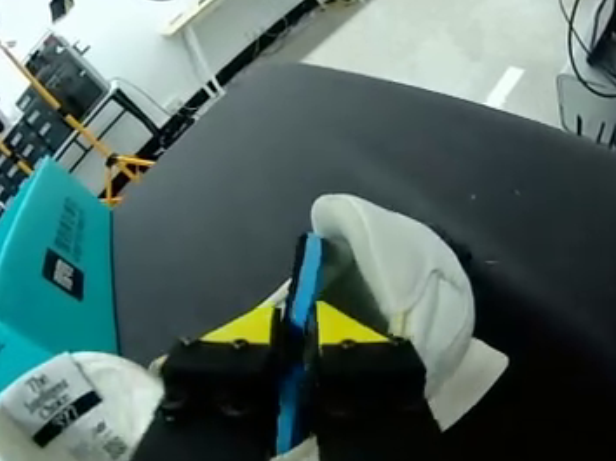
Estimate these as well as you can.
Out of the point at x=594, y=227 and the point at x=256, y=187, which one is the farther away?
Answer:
The point at x=256, y=187
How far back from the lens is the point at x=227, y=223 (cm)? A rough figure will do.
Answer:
37 cm
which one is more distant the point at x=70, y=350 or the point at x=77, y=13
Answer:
The point at x=77, y=13
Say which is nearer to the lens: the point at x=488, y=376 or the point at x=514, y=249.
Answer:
The point at x=488, y=376
